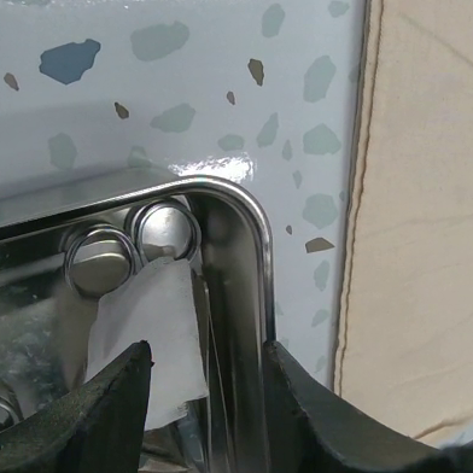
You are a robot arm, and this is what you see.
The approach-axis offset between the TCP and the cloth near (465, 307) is 10.7 centimeters.
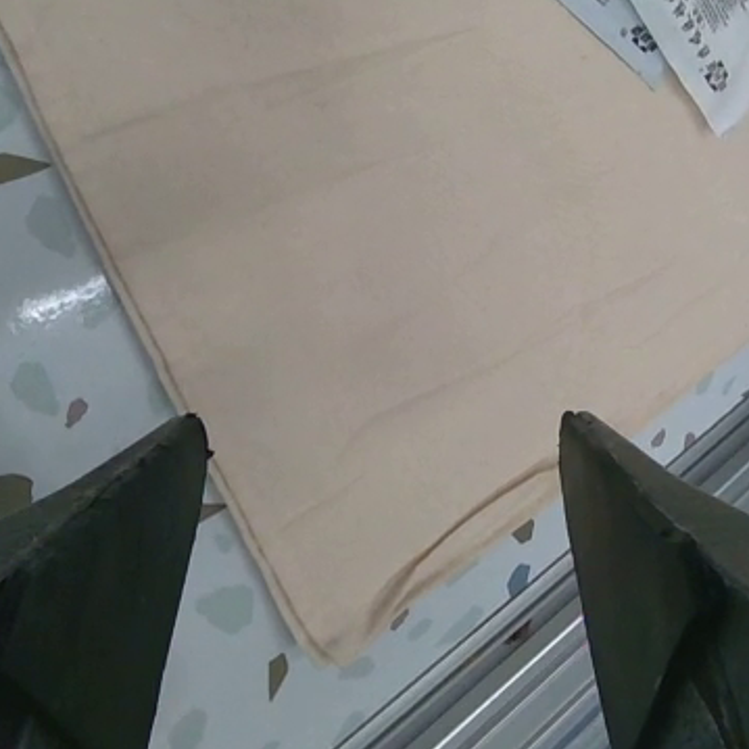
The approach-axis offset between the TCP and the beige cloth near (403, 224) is 11.4 centimeters.
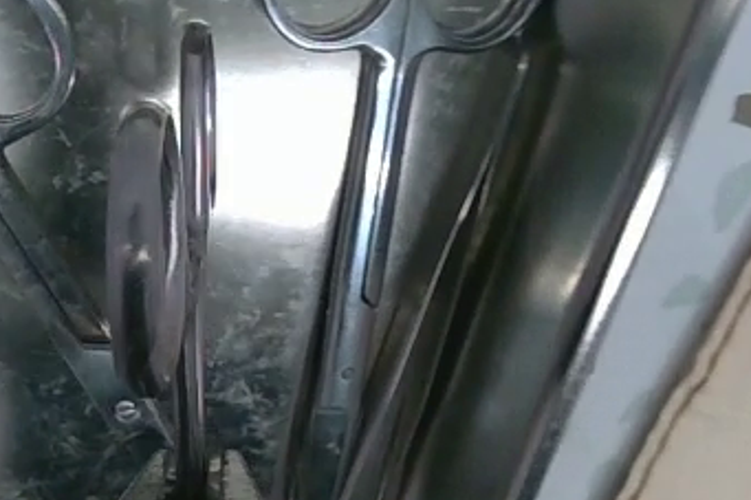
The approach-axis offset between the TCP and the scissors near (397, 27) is 6.0 centimeters.
